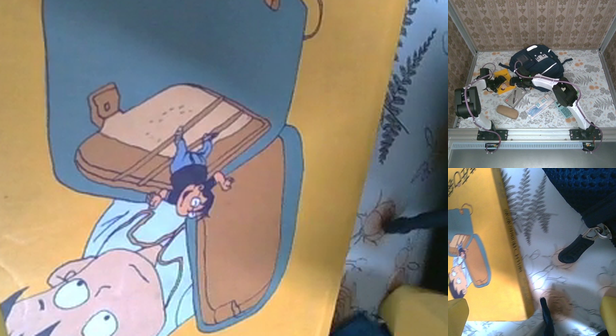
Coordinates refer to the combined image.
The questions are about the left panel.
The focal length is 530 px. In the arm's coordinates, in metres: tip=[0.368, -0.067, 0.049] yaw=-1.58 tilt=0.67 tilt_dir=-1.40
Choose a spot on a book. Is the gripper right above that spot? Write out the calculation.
Book: at (90, 74)
Spot straight below the gripper: (137, 269)
Error right in the picture: about -0.008 m
Error up in the picture: about 0.043 m
Picture right, in the arm's axes = (cos(yaw), sin(yaw)) = (cos(-1.58), sin(-1.58)) = (-0.009, -1.000)
Picture up, in the arm's axes = (-sin(yaw), cos(yaw)) = (1.000, -0.009)
Move = error right * picture right + error up * picture up = -0.008 * (-0.009, -1.000) + 0.043 * (1.000, -0.009) = (0.043, 0.008) m
New position = tip + move = (0.368, -0.067) + (0.043, 0.008) = (0.411, -0.059) m
Length of the move = sqrt(0.043^2 + 0.008^2) = 0.044 m
Lined up (within 0.02 m)? 0.044 >= 0.02, so no
